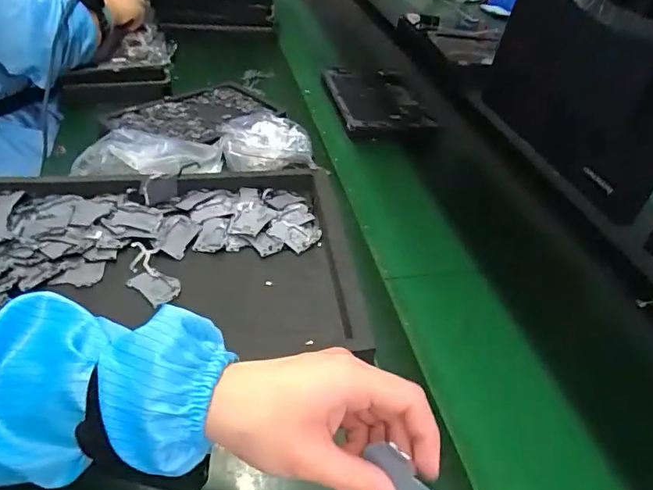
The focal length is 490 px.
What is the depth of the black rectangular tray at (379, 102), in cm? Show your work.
Opposite edges: (322, 73), (437, 126)
True size: about 23.9 cm
Size in the image = sqrt((437 - 322)^2 + (126 - 73)^2) = 127 px
Distance from the camera = focal length * true size / size in the image = 490 * 23.9 / 127 = 92.2 cm
